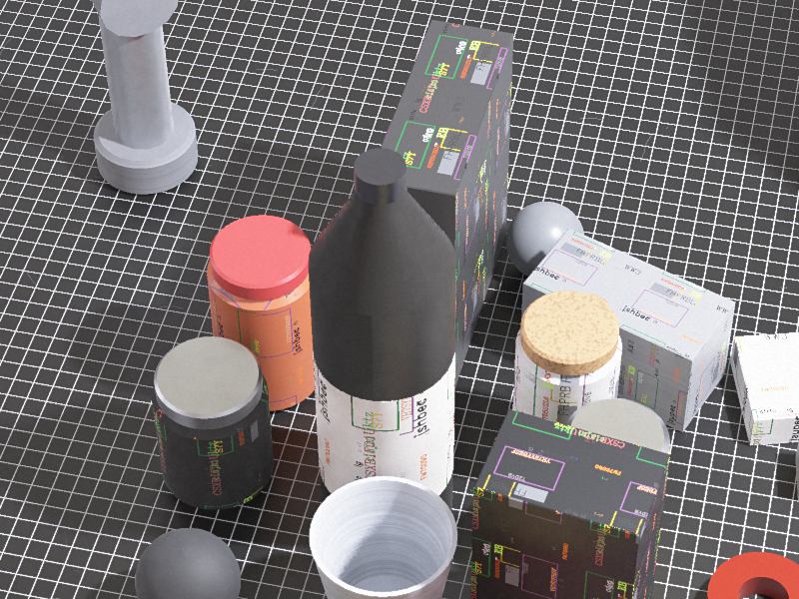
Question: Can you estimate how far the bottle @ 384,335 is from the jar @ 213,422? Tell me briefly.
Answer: I get 0.17 metres.

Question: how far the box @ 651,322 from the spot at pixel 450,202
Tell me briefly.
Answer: That's roughly 0.18 metres.

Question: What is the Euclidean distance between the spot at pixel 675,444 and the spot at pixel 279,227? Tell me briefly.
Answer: Somewhere around 0.31 metres.

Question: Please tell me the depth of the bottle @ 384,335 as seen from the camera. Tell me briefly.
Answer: About 1.33 metres from the camera.

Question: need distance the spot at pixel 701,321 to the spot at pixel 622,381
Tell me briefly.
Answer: Somewhere around 0.07 metres.

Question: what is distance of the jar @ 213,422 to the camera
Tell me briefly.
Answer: It's roughly 1.45 metres from the lens.

